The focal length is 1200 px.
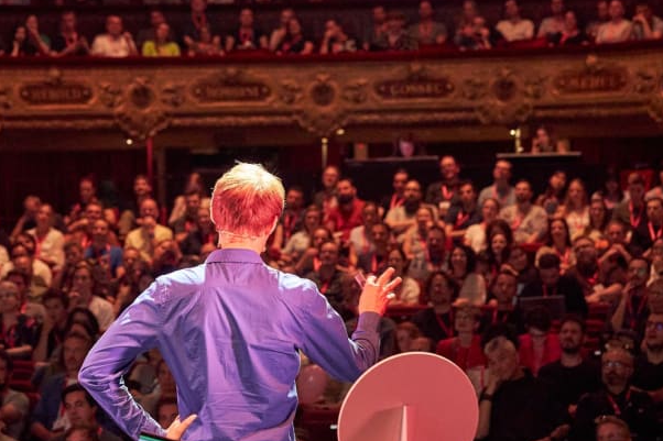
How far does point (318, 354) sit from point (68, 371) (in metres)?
4.32

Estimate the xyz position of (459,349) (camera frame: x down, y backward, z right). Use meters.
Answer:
(0.70, -6.49, 0.69)

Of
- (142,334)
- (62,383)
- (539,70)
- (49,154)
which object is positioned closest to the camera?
(142,334)

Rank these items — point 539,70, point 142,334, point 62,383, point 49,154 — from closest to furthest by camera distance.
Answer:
point 142,334 < point 62,383 < point 539,70 < point 49,154

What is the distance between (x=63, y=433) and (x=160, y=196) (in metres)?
6.72

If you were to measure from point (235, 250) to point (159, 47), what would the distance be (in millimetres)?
9621

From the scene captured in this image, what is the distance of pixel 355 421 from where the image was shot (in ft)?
7.37

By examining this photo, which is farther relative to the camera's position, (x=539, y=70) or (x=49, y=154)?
(x=49, y=154)

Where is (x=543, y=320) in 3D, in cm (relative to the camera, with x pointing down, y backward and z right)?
(54, -648, 114)

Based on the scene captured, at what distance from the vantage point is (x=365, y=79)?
11732 millimetres

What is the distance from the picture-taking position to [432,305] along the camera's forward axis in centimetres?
713

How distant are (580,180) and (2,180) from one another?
6.89 meters

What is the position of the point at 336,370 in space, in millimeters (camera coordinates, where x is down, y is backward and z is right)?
(314, -2509, 10)

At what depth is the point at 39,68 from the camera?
38.0 feet

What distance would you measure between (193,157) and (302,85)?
3.10m

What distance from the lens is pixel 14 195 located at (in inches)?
540

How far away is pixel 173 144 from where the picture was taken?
1271 centimetres

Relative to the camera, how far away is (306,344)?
2477 millimetres

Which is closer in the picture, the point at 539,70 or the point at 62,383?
the point at 62,383

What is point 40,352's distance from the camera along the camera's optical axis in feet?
23.5

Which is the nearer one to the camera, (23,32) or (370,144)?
(23,32)

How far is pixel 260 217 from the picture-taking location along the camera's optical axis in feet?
8.09

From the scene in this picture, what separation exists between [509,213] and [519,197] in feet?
0.57
